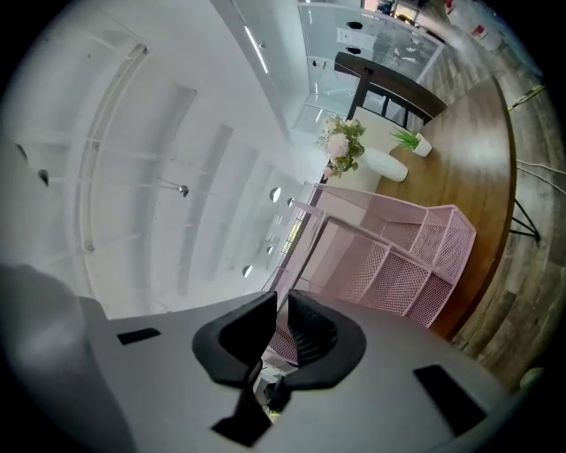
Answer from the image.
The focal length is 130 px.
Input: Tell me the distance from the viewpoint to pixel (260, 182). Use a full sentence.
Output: Looking through the camera, pixel (260, 182) is about 5.17 m away.
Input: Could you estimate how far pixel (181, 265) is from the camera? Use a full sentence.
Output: The depth of pixel (181, 265) is 3.35 m.
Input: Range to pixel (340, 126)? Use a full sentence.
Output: The photo places pixel (340, 126) at a depth of 0.35 m.
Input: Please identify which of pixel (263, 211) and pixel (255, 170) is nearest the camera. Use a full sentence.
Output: In the comparison between pixel (263, 211) and pixel (255, 170), the closer to the camera is pixel (255, 170).
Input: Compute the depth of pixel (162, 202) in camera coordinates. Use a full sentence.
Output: The z-distance from the camera to pixel (162, 202) is 2.15 m.
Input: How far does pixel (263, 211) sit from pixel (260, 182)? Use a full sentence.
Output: Taking depth into account, pixel (260, 182) and pixel (263, 211) are 1.51 m apart.
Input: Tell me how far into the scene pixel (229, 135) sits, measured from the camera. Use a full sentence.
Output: The camera is separated from pixel (229, 135) by 2.98 m.
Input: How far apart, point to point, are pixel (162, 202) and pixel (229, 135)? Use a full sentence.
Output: A string stretched from pixel (162, 202) to pixel (229, 135) would measure 2.29 m.
